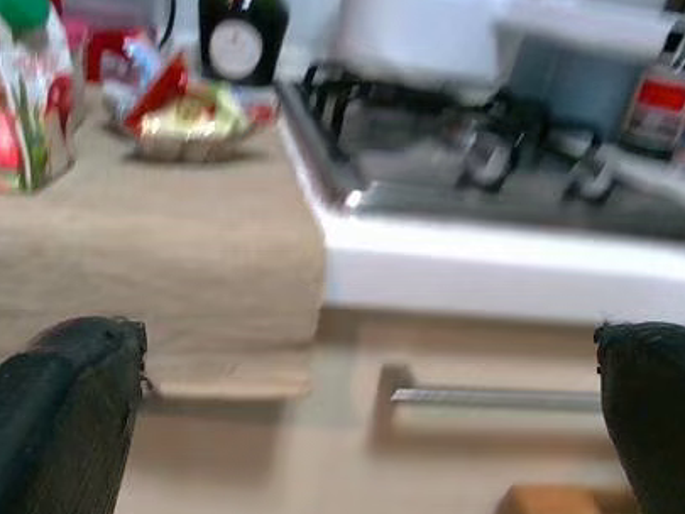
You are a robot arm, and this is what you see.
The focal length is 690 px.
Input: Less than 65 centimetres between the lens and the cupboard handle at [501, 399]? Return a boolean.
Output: True
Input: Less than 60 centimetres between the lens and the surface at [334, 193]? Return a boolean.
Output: True
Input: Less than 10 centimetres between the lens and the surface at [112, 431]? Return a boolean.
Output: True
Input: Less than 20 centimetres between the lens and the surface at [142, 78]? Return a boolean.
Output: False
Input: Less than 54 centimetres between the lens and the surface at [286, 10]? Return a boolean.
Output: False
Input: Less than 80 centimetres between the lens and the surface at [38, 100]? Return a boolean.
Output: True
